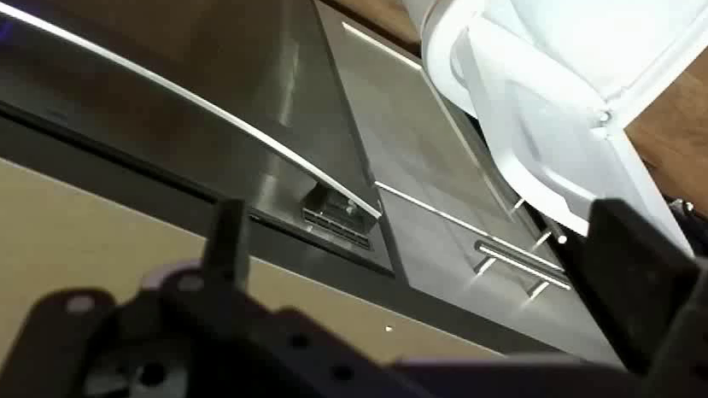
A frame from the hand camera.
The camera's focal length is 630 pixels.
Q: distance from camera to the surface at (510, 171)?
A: 56.5 cm
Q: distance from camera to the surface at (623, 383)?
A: 9.7 cm
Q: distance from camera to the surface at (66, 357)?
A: 9.2 cm
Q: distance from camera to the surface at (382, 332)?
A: 49.6 cm
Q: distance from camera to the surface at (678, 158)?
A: 170.2 cm
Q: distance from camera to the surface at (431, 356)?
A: 52.3 cm
